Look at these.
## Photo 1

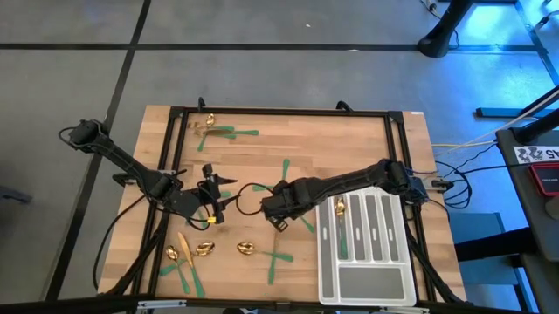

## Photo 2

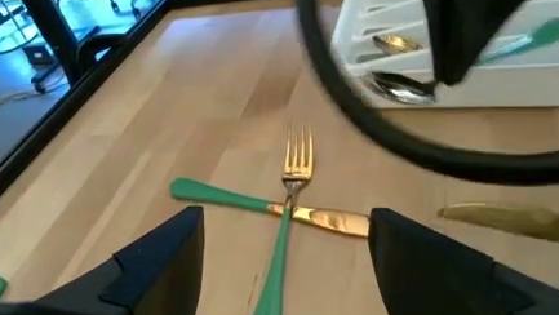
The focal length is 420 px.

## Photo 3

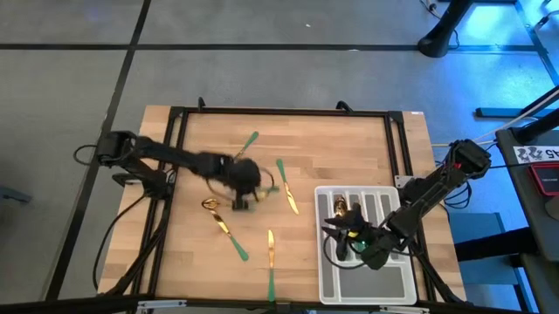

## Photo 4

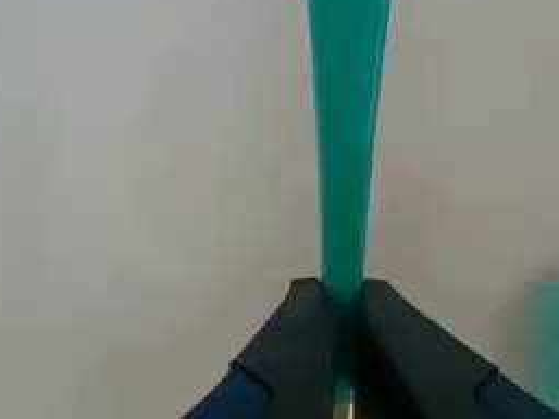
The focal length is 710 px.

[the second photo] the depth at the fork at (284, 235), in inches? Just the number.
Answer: 12.8
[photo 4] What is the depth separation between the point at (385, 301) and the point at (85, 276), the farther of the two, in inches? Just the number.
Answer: 2.6
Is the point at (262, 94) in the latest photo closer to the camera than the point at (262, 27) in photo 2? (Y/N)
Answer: Y
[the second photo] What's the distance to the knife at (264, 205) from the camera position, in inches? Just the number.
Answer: 13.9
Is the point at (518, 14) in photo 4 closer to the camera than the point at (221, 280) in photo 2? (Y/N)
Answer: Y
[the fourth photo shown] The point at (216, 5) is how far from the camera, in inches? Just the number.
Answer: 6.6
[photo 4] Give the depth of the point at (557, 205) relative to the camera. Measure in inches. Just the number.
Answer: 6.5
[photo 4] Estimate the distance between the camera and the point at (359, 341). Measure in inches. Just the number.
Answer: 3.5
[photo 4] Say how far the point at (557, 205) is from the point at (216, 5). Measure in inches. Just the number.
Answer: 3.7
